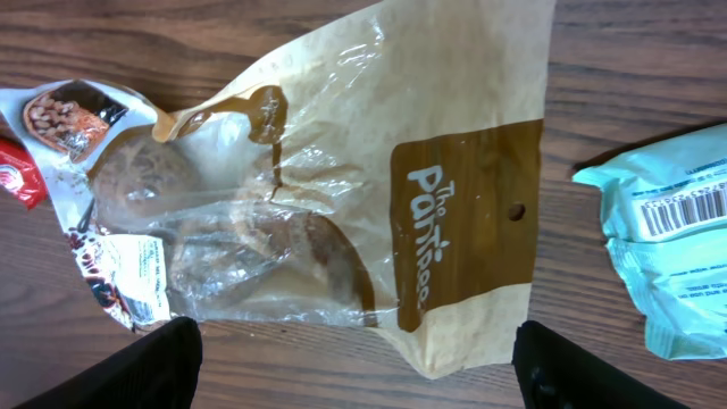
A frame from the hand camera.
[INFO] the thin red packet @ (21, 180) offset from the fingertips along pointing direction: 4.3in.
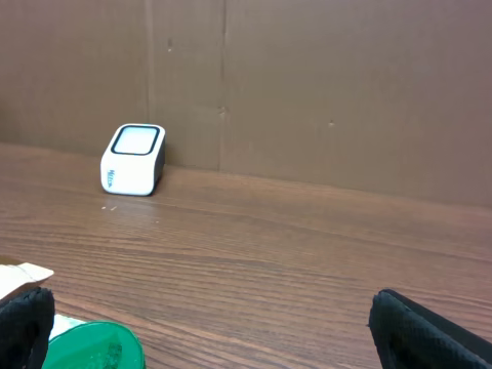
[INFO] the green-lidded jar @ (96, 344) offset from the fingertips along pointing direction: 2.7in.
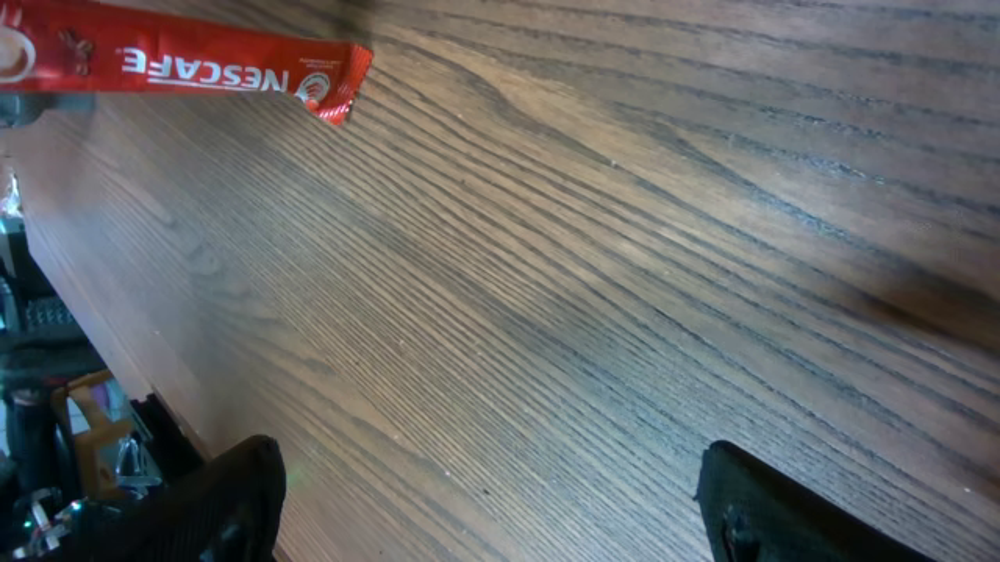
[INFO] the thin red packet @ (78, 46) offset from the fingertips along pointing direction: 2.8in.
